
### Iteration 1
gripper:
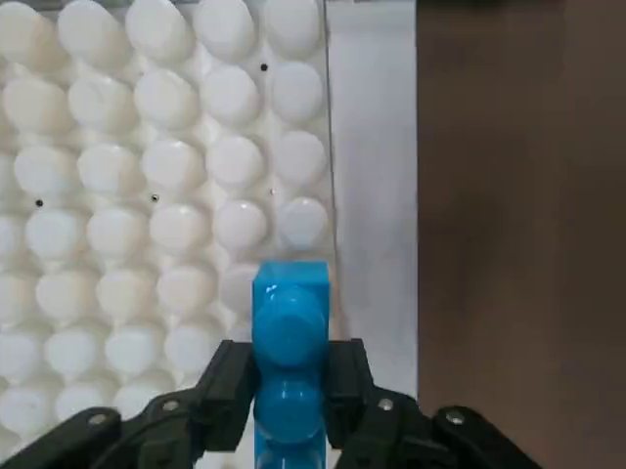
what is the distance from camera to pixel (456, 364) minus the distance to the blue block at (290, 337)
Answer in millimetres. About 110 mm.

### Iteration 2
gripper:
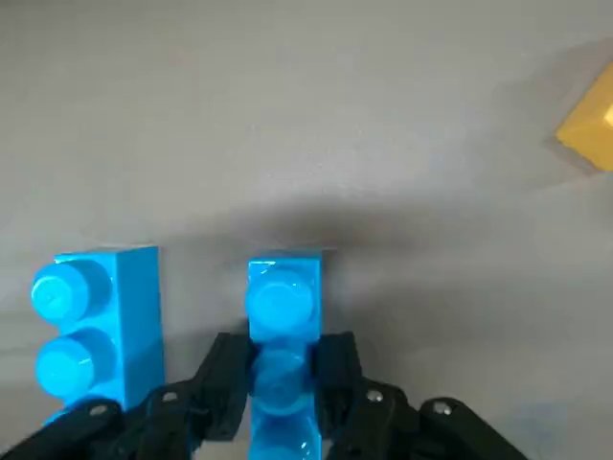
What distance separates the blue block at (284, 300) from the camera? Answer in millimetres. 142 mm, roughly.
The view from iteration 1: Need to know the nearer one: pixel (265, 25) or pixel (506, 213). I'd say pixel (265, 25).
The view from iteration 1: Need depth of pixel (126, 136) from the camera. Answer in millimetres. The depth is 187 mm.
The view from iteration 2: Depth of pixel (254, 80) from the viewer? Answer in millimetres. Approximately 195 mm.
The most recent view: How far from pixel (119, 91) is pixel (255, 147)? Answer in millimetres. The distance is about 83 mm.
